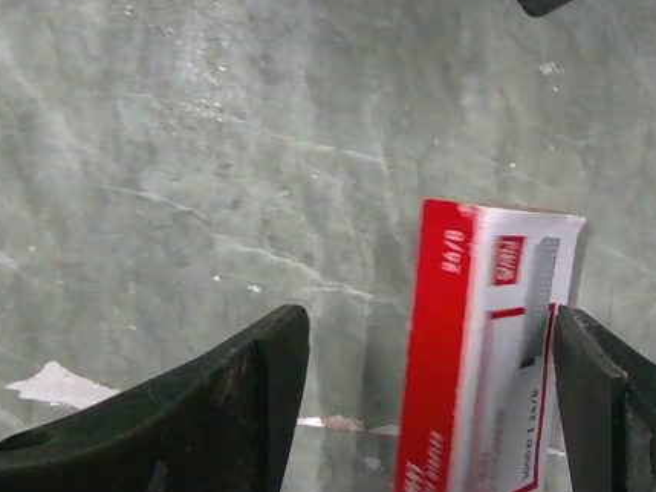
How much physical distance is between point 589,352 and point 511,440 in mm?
40

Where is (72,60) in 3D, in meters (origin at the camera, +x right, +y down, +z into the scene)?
(-0.060, -0.044, 0.171)

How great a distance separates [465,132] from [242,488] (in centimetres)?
9.1

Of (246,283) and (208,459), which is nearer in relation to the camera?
(208,459)

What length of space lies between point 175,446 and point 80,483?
22mm

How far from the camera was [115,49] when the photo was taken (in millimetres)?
169

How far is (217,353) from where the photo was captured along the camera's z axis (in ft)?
0.398

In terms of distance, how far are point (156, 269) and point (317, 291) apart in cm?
4.0

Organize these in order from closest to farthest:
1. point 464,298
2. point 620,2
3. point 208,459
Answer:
1. point 208,459
2. point 464,298
3. point 620,2

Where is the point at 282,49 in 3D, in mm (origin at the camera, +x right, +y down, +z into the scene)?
(-10, -46, 161)

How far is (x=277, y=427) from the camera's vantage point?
13.6cm

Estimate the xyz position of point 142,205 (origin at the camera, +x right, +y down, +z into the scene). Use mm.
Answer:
(-44, -10, 171)

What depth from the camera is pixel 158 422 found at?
9.0 cm

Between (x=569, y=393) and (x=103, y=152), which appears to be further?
(x=103, y=152)

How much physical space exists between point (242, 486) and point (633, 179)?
108mm

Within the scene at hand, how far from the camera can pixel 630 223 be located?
0.490 ft

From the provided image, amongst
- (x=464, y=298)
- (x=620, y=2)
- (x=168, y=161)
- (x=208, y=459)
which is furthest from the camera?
(x=168, y=161)

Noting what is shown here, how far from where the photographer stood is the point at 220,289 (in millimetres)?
170

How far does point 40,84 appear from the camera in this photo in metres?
0.173

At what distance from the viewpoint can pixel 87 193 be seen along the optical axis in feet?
0.569

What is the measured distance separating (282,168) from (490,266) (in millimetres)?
61

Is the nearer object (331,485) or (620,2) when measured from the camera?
(620,2)

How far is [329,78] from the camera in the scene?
160mm
